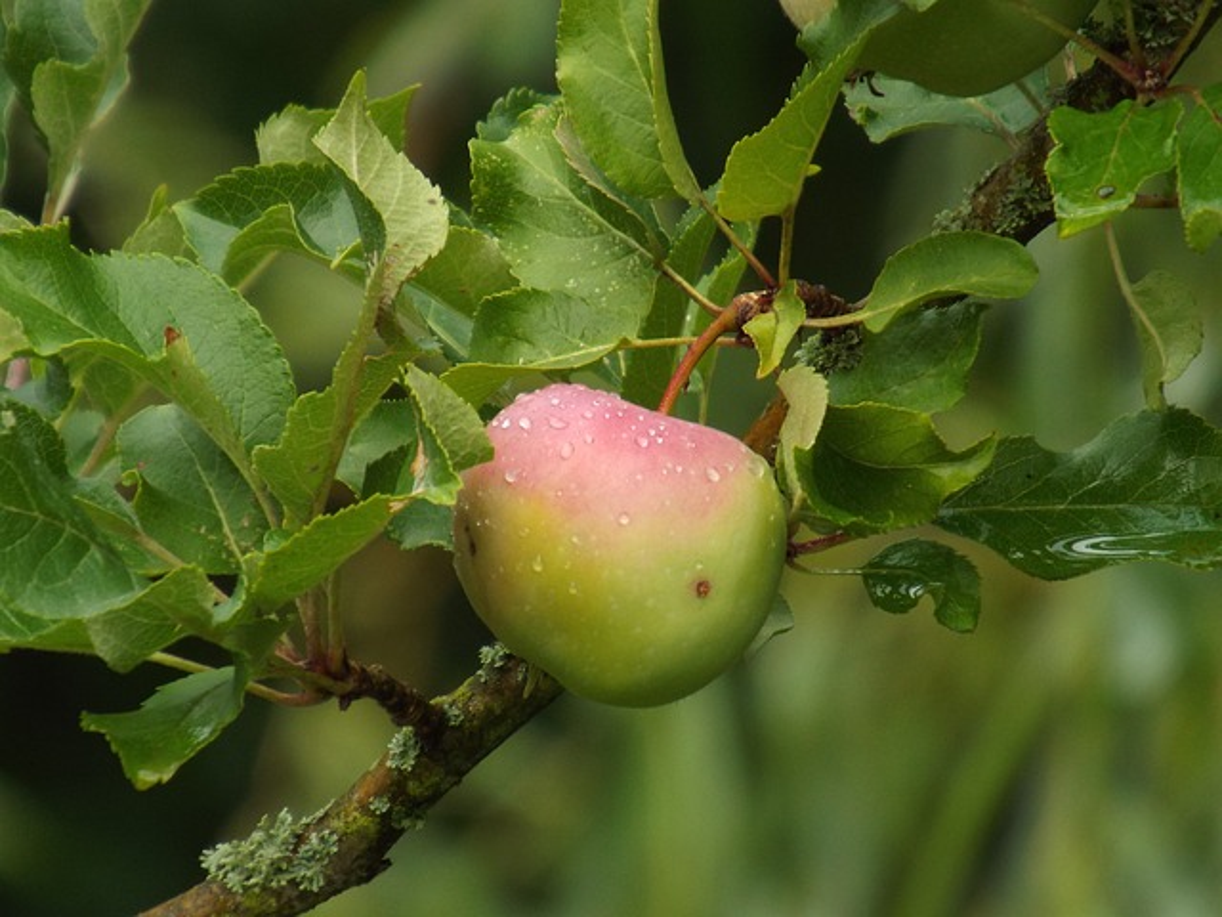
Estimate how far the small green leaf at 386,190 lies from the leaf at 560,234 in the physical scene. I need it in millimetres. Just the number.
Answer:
72
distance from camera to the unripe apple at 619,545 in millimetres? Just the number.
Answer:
566
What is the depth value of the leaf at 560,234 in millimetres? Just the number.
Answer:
619
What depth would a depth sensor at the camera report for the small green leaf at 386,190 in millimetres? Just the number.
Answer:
555
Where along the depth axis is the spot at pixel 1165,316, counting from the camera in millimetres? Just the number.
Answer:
630
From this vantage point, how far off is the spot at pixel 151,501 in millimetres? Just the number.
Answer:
595
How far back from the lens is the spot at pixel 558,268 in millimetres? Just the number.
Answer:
612
